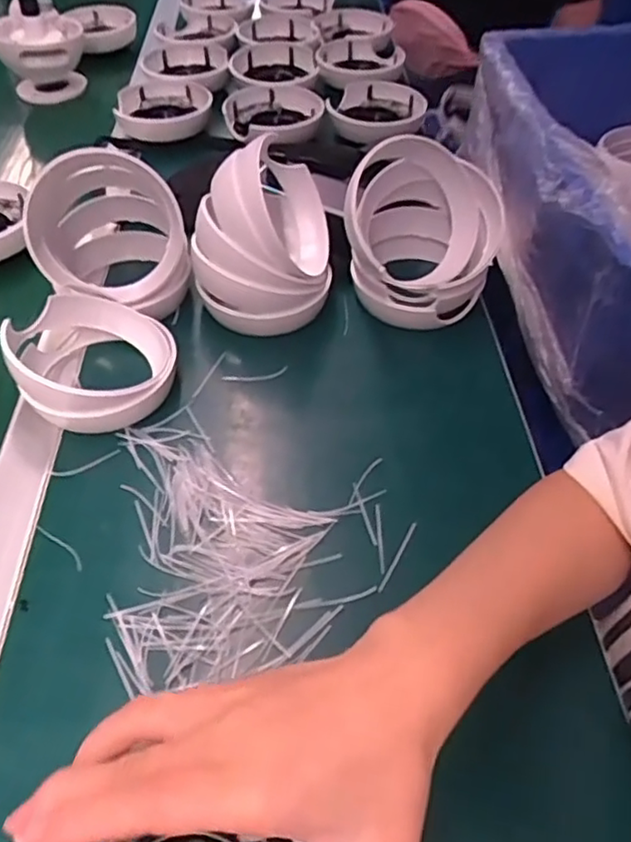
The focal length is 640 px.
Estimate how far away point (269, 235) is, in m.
0.480
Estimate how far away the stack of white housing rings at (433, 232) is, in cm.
53.5
